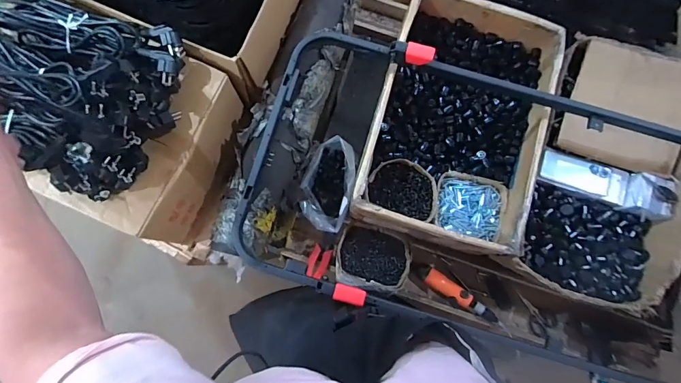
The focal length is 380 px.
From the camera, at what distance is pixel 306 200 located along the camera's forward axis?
86.4 cm

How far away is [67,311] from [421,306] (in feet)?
2.402

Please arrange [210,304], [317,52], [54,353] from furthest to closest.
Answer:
[210,304] > [317,52] > [54,353]

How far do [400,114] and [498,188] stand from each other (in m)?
0.281

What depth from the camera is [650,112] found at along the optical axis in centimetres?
90.7

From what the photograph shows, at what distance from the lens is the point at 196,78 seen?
718 mm

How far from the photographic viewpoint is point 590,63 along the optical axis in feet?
2.972

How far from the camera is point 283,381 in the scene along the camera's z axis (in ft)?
1.114

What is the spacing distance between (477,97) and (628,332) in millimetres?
649

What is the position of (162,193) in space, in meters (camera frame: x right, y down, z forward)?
(-0.315, 0.004, 0.678)

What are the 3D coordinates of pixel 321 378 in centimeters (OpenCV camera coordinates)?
(-1.8, 17.6, 36.1)

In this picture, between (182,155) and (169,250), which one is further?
(169,250)

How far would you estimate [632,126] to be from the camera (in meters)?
0.729

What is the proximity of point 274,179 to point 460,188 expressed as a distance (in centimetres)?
42.7

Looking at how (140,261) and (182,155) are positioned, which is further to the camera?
(140,261)

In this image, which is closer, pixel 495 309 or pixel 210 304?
pixel 495 309

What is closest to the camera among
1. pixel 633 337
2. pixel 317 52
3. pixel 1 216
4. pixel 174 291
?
pixel 1 216

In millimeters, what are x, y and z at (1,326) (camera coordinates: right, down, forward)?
(-318, 126, 359)

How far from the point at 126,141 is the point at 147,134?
0.037 metres

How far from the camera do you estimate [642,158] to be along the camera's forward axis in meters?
0.866

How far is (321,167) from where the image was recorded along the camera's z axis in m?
0.934

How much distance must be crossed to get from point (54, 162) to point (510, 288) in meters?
0.958

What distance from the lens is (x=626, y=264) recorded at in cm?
83.6
